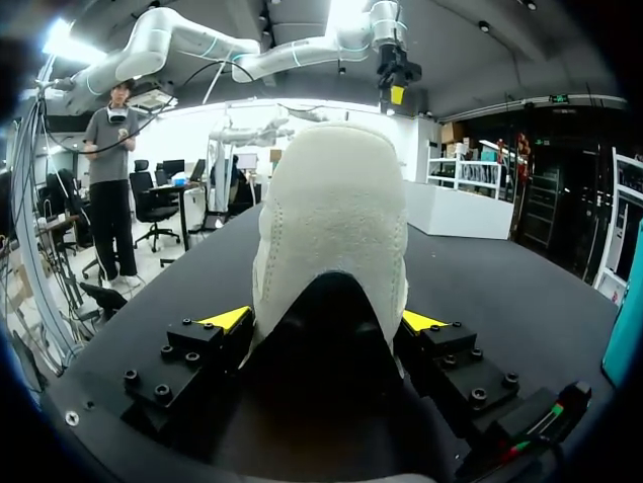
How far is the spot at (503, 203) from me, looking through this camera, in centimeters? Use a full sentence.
The distance from the camera to the spot at (503, 203) is 38.6cm.
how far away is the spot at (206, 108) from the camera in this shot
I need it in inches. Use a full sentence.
The camera sees the spot at (206, 108) at a depth of 149.2in.
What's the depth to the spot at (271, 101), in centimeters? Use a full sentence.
Looking through the camera, the spot at (271, 101) is about 389.7cm away.
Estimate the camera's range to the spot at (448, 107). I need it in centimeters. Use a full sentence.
Looking through the camera, the spot at (448, 107) is about 343.7cm away.
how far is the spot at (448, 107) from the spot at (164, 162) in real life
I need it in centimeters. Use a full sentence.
distance from the spot at (164, 162) to the spot at (448, 107) is roughly 635.9cm
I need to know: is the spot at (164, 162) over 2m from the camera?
Yes
